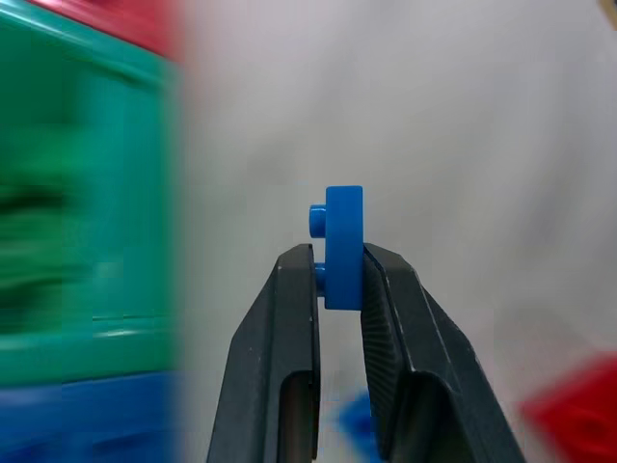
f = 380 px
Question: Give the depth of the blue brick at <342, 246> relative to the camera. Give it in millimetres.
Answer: 88

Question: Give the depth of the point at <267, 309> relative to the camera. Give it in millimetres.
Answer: 71

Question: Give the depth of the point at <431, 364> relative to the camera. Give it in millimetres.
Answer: 60

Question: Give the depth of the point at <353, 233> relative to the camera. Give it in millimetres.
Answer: 88

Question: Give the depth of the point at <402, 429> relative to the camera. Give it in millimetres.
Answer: 65

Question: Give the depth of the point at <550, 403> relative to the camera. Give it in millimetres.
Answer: 115

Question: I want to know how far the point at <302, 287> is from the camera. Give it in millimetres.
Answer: 73

